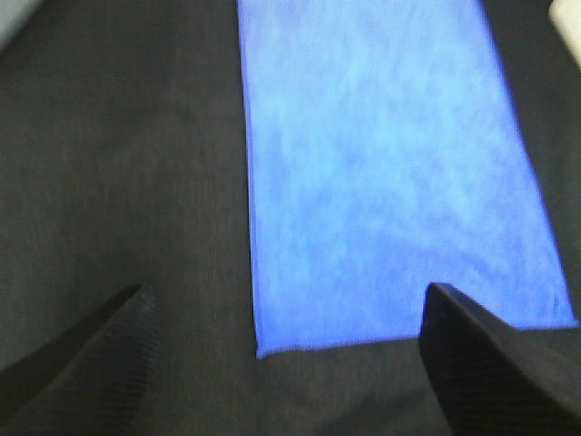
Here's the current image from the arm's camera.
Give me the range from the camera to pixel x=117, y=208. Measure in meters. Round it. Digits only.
0.31

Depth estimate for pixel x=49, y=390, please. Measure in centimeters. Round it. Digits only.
7

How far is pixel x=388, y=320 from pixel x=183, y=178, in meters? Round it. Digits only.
0.20

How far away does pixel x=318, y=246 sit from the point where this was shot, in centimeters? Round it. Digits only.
37

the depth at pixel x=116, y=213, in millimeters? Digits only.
308

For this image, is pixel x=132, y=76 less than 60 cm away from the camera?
yes

